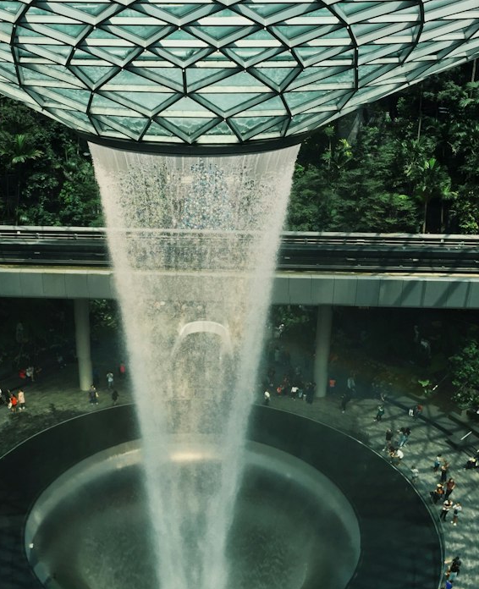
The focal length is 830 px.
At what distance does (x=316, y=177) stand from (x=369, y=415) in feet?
57.4

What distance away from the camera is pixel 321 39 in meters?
27.7

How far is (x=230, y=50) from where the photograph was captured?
27620mm

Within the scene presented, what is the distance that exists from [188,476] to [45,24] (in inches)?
956

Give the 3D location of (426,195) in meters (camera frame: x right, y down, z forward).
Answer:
(12.33, -6.59, 55.57)

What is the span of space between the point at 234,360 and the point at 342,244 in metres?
9.96

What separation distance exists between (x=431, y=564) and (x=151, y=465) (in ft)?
47.7

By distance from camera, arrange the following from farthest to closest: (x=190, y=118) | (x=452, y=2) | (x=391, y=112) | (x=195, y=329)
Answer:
(x=391, y=112)
(x=195, y=329)
(x=190, y=118)
(x=452, y=2)

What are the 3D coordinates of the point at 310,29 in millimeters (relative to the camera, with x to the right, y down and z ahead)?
(2269, -8572, 26923)

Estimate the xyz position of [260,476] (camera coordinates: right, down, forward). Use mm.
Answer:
(1049, 9383, 42627)

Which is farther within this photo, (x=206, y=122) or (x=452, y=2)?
(x=206, y=122)

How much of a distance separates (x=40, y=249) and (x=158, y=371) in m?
9.79

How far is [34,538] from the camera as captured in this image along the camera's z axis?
37212 mm

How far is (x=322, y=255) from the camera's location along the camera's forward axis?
1860 inches

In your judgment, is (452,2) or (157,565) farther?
(157,565)

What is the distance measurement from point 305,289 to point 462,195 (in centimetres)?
1574

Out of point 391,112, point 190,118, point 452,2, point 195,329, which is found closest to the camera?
point 452,2

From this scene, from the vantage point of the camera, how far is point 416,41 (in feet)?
95.8

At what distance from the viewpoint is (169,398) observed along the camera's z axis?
44.9 metres

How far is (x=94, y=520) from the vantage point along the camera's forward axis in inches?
1554

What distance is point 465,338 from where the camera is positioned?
169 feet

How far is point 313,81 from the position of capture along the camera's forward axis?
1230 inches

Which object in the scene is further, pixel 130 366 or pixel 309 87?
pixel 130 366
